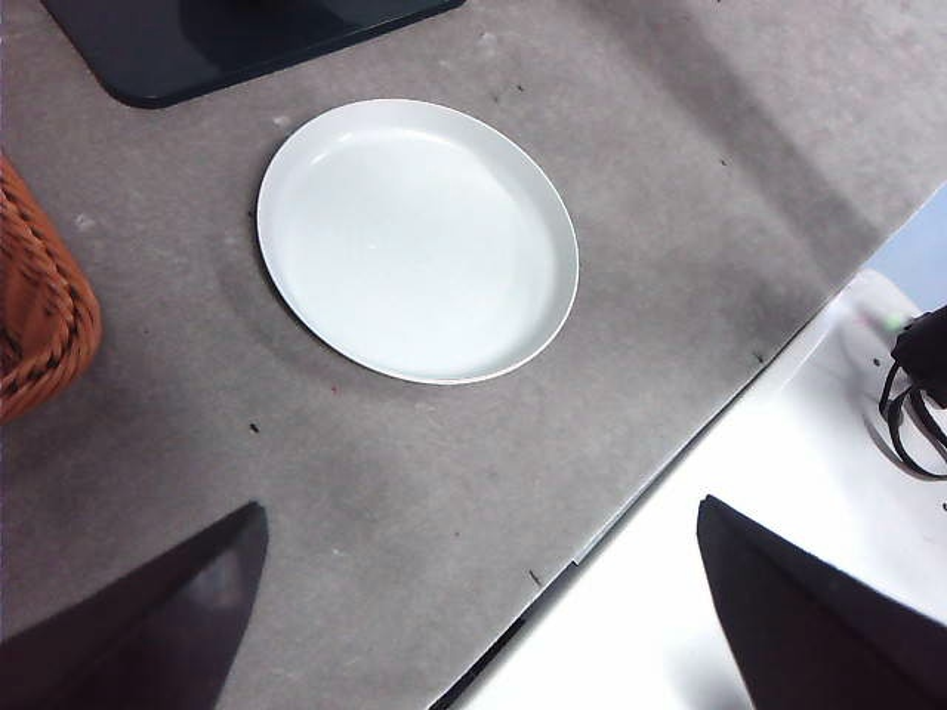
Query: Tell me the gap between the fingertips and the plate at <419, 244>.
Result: roughly 28.7 cm
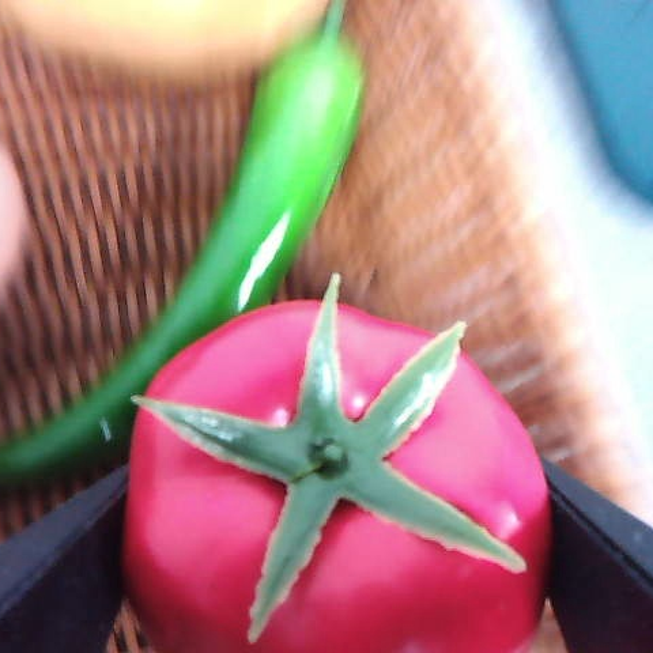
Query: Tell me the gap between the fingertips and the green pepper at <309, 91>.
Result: roughly 9.4 cm
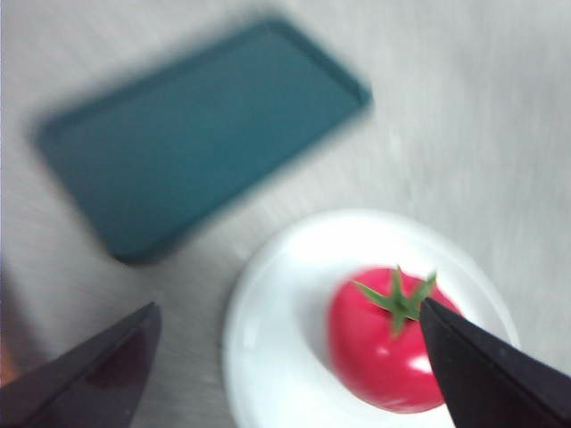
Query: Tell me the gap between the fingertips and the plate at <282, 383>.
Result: roughly 15.0 cm
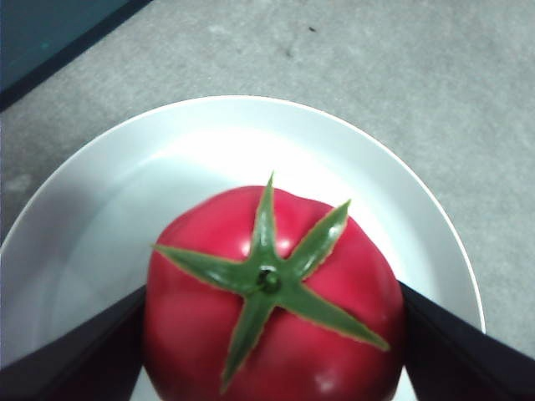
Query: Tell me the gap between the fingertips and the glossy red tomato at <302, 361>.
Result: roughly 3.9 cm
